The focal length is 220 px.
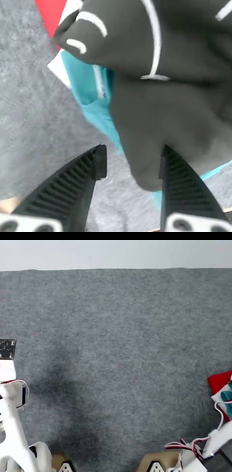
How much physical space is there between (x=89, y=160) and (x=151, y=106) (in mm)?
56

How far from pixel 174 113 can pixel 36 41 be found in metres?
0.130

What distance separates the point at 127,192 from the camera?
0.235 meters

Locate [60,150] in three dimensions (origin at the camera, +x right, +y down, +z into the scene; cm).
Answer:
(-5.5, 3.4, 21.8)

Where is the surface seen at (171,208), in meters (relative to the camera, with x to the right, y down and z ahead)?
(0.021, 0.035, 0.083)

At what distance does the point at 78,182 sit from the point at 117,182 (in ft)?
0.454

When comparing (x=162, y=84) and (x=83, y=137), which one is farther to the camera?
(x=83, y=137)

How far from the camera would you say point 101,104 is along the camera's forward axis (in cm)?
16.2

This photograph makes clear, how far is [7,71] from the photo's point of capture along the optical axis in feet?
0.634

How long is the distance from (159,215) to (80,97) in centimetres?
17.0

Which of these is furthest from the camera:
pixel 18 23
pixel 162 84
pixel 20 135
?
pixel 20 135

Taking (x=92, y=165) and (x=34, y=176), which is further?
(x=34, y=176)

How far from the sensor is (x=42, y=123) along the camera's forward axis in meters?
0.209

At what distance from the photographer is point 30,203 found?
84 millimetres

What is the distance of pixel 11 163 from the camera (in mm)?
217

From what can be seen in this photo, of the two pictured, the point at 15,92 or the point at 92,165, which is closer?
the point at 92,165

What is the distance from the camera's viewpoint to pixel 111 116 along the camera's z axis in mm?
159

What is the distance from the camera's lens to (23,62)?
191 millimetres

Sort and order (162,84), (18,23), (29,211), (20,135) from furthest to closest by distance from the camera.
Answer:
(20,135) → (18,23) → (162,84) → (29,211)

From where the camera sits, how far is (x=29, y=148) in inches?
8.45

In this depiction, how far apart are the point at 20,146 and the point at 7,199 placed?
6.5 cm

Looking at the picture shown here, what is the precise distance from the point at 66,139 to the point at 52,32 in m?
0.097

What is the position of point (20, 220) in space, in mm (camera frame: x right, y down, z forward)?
(-31, 34, 73)
